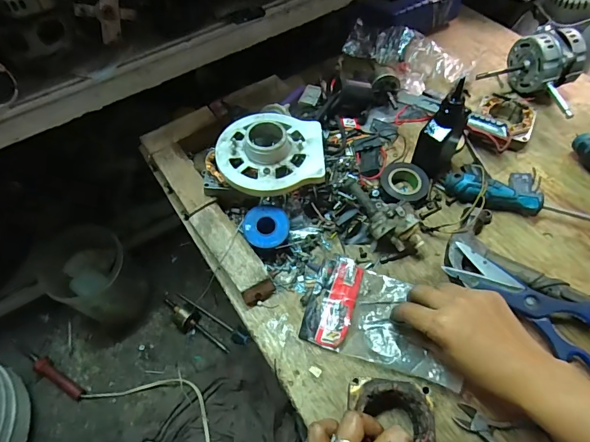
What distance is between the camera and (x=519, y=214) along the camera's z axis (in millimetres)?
483

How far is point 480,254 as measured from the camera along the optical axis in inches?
17.05

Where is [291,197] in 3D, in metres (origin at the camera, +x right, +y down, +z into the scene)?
(-0.005, -0.031, 0.508)

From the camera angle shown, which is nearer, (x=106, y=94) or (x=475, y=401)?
(x=475, y=401)

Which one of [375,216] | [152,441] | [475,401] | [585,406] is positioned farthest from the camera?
[152,441]

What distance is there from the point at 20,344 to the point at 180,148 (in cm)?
54.9

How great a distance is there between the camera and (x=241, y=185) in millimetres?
438

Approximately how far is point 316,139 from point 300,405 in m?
0.298

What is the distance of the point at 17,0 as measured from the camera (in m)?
0.449

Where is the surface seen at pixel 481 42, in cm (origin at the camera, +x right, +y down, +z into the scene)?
(32.5, -31.2, 67.1)

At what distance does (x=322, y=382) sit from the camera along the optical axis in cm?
39.1

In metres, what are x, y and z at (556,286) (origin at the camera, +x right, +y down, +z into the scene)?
(0.280, 0.070, 0.411)

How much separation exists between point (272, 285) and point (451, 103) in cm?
29.3

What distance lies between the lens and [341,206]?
477 millimetres

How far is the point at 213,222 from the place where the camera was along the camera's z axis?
458 millimetres

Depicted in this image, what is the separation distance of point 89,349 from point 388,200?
2.123ft

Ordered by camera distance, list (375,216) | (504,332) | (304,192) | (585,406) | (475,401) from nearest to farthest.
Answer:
(585,406) < (504,332) < (475,401) < (375,216) < (304,192)

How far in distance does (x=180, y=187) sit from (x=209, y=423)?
16.63 inches

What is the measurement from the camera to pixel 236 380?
0.666 m

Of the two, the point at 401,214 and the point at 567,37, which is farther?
the point at 567,37

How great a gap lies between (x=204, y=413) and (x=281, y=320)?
351mm

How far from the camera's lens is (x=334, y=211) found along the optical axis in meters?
0.478
